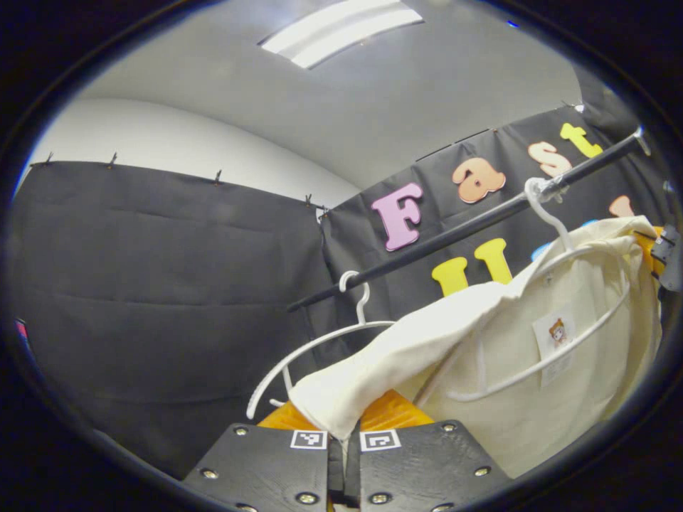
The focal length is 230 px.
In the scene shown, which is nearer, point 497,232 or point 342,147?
point 497,232

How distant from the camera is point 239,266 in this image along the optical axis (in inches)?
35.09

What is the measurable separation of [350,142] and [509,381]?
8.947 ft

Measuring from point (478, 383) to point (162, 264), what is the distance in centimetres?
91.6

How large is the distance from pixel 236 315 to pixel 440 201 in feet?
3.46

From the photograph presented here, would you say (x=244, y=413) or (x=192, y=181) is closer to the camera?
(x=244, y=413)

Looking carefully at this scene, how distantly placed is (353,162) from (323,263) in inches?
76.31

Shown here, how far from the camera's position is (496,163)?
80.6cm

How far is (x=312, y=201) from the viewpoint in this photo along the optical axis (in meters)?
1.61

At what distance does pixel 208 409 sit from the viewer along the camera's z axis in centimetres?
49.0

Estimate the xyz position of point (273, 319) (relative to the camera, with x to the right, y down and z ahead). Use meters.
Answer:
(-0.275, 0.291, 0.858)

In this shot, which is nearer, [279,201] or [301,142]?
[279,201]

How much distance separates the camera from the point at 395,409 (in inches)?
3.27

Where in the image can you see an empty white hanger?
(332, 335)

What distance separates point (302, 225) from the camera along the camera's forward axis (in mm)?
1343

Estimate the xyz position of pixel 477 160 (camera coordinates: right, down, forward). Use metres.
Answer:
(0.668, -0.542, 0.888)

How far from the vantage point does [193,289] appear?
691mm

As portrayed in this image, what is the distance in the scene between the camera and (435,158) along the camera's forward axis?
3.546ft

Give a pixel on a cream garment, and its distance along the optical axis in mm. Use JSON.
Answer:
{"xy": [514, 370], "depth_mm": 114}

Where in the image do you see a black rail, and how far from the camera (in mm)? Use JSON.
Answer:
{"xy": [459, 230], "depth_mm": 240}
